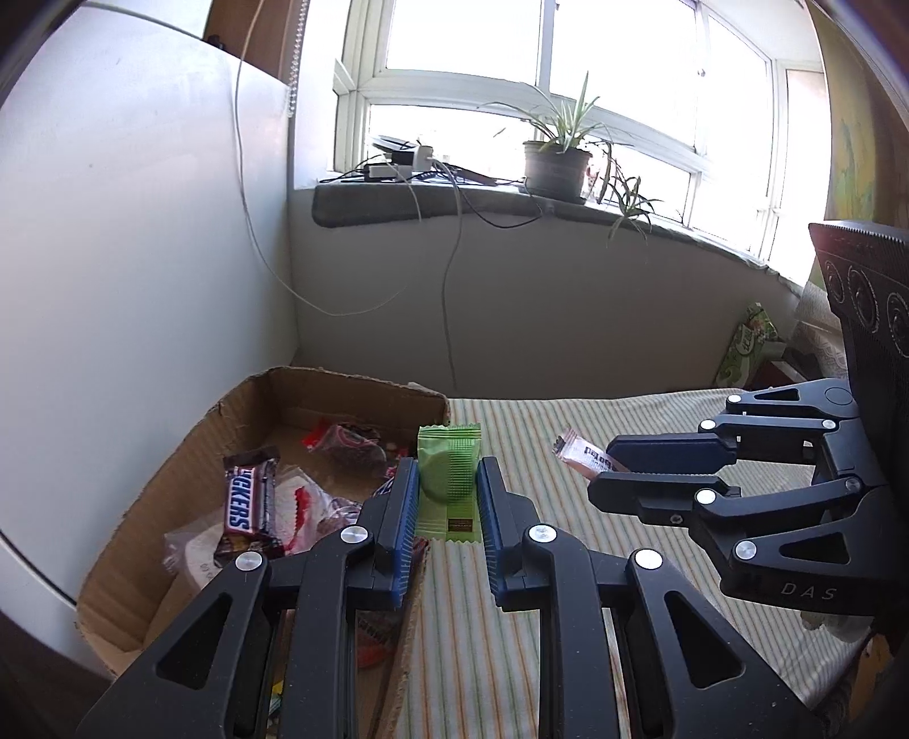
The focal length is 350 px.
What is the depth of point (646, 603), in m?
0.051
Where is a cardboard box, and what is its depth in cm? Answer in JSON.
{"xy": [270, 401], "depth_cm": 27.6}
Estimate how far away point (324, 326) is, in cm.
65.0
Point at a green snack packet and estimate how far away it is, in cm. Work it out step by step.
Location: (446, 450)
Edge pixels: (448, 539), (449, 426)
Size in the image = sqrt((449 - 448)**2 + (539 - 426)**2) = 113 px
True size ~ 4.3 cm
Depth = focal length * true size / size in the image = 350 * 4.3 / 113 = 13.3 cm
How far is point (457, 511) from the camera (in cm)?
12.0
